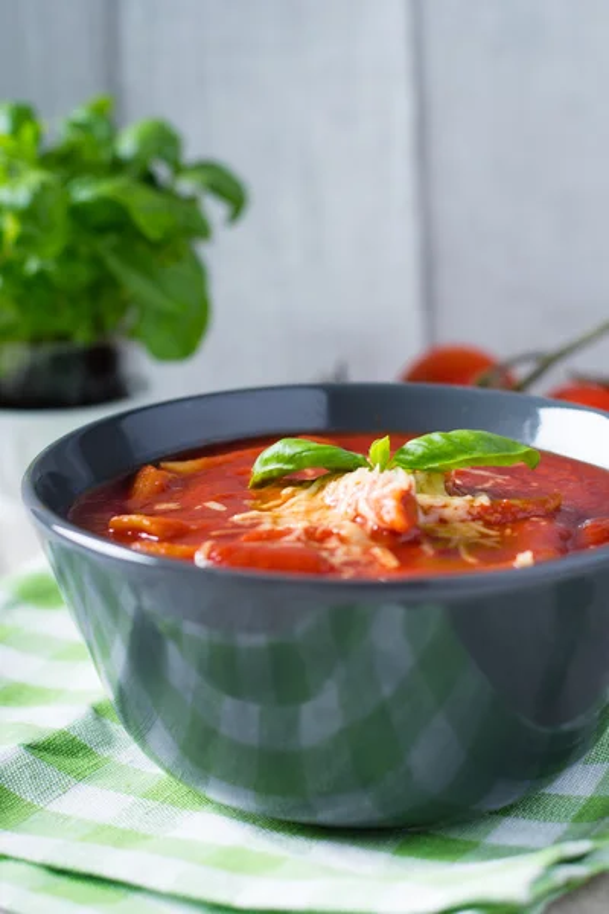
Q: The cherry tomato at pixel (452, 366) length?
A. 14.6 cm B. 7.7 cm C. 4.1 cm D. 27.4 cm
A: C
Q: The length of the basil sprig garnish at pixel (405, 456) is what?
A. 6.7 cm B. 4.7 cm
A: A
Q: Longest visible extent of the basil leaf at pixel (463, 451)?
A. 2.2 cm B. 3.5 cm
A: B
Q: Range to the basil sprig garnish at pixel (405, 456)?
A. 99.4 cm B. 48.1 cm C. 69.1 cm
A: B
